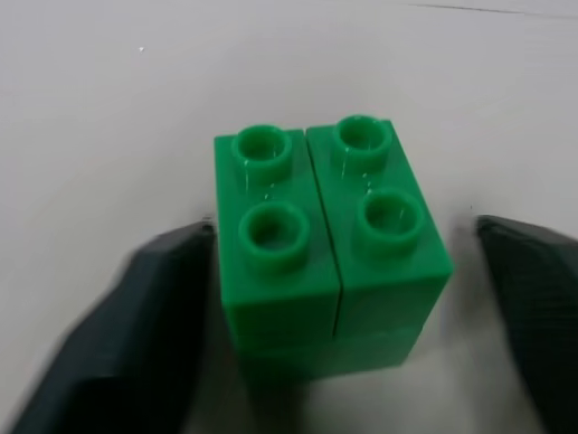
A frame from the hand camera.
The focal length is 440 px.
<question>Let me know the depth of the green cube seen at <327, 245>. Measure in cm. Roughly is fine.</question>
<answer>7</answer>
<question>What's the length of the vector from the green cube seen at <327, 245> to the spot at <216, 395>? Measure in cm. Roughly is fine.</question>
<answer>4</answer>
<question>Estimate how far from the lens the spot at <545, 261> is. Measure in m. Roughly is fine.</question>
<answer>0.07</answer>
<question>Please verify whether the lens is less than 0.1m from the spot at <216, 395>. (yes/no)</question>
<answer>yes</answer>
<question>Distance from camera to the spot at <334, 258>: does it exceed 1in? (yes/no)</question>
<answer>yes</answer>
